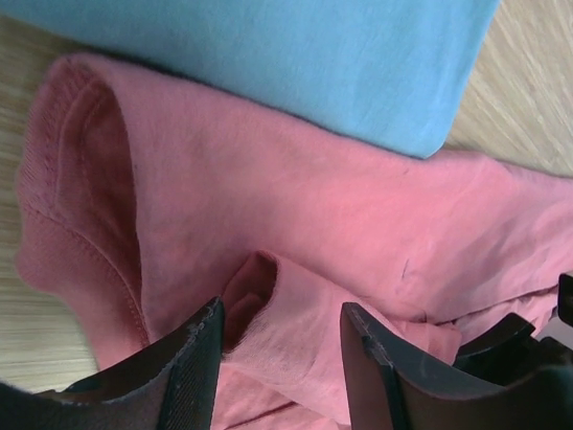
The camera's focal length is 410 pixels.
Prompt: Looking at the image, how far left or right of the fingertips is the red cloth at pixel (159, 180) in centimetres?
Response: 3.0 centimeters left.

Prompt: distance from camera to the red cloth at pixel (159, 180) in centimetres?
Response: 10.0 centimeters.

